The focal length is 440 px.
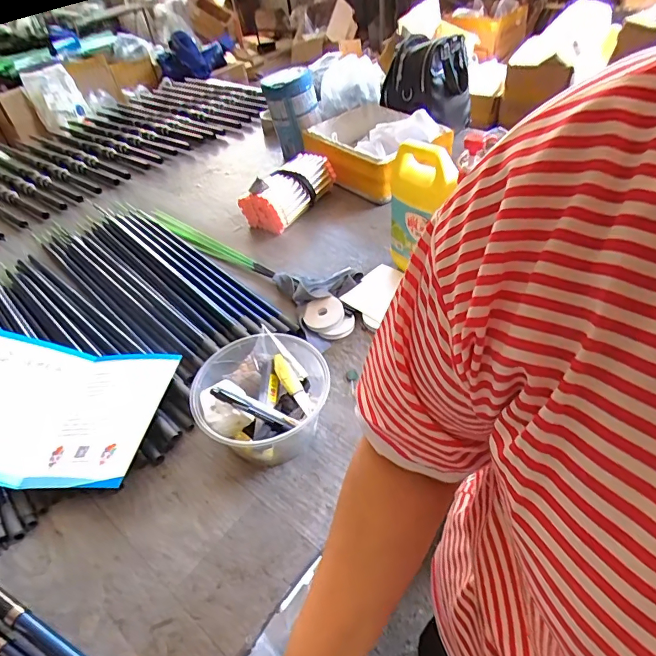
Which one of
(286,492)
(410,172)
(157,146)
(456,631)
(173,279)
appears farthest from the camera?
(157,146)

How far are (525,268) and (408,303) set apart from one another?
0.096m

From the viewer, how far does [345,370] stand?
0.653 metres

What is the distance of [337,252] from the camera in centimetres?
87.9

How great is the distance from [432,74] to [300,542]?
41.89 inches

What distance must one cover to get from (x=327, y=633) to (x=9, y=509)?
0.418 metres

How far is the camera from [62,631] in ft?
1.460

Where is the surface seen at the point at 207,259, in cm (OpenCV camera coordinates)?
(-24.1, -13.6, 88.3)

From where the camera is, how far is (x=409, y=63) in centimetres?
108.5

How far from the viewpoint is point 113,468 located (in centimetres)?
52.3

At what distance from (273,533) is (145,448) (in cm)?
20.3

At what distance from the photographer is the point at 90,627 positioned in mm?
448

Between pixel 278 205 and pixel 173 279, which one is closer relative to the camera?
pixel 173 279

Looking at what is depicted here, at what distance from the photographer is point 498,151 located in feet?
0.716

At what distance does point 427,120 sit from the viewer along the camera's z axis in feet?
3.231

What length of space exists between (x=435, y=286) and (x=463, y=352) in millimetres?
46

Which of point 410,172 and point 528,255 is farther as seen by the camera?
point 410,172

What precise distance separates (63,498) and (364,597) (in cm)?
40.4

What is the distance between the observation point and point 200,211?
1.077m

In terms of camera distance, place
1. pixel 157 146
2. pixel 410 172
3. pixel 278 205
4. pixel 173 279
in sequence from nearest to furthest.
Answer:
1. pixel 410 172
2. pixel 173 279
3. pixel 278 205
4. pixel 157 146

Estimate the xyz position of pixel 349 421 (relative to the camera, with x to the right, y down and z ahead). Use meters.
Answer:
(0.028, 0.124, 0.589)

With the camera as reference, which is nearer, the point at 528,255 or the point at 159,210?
the point at 528,255

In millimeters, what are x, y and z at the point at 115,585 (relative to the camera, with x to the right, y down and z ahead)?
(-230, 277, 477)
